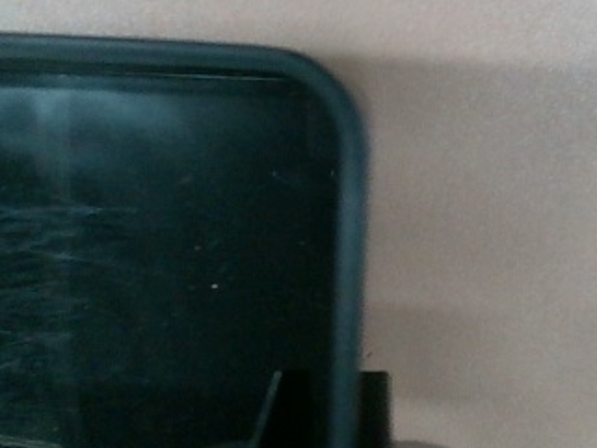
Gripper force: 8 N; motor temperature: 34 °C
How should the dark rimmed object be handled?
Grip it gently by its raised rim and avoid rubbing the glossy area.
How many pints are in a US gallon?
8 pints
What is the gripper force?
8 N
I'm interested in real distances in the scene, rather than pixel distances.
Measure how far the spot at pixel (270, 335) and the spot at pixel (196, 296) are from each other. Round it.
~1 inch.
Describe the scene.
A dark, glossy object with a raised rim and a rounded corner fills the left side of the view, resting against a plain pinkish-beige surface. Its dark area has pale scuffs and a few light specks. Black parts that look like gripper fingers show at the bottom edge.
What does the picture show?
A close-up of a dark, rimmed object with a rounded corner on a plain pinkish-beige surface.
